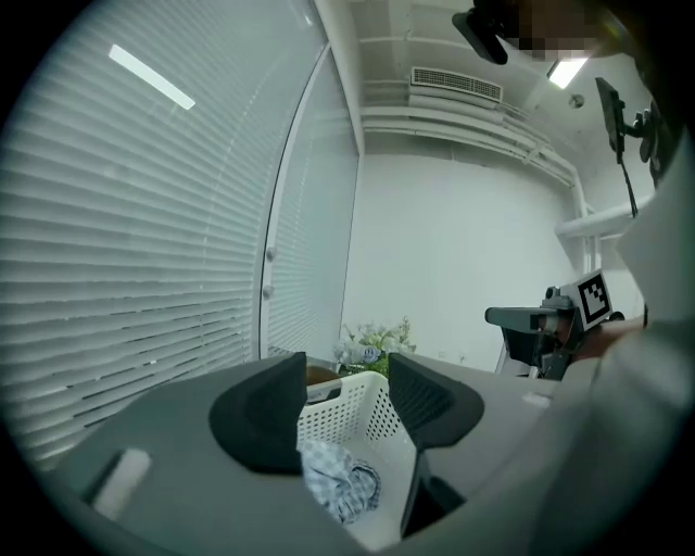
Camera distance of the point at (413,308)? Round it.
1.7 m or so.
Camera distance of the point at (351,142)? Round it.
1.2 m or so.
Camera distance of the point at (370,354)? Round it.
0.3 m or so.
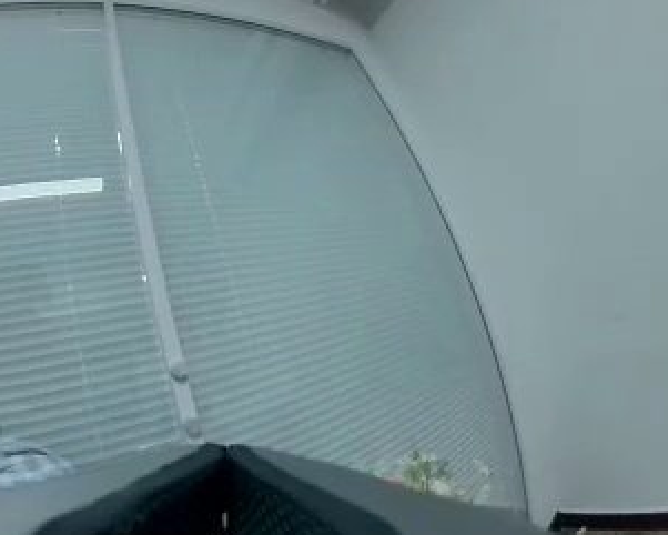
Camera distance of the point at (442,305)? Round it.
1.2 m or so.
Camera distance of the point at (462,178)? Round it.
1.5 m or so.
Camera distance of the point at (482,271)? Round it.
1.4 m or so.
